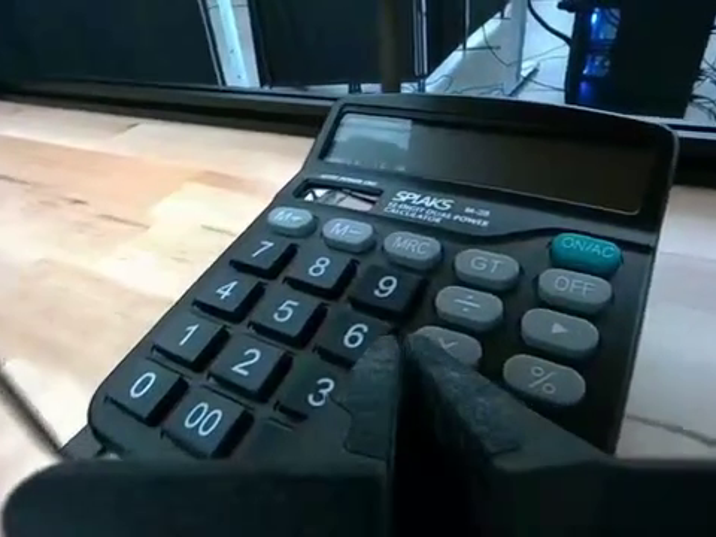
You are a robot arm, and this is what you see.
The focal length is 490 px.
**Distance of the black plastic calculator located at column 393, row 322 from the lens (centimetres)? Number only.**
12.2

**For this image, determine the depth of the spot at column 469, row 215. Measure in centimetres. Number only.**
14.2

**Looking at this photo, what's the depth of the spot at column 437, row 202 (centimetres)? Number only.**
14.7

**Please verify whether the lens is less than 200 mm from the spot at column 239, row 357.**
Yes

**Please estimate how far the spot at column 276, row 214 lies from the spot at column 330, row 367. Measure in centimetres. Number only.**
5.8

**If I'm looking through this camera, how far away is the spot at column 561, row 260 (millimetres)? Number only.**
126

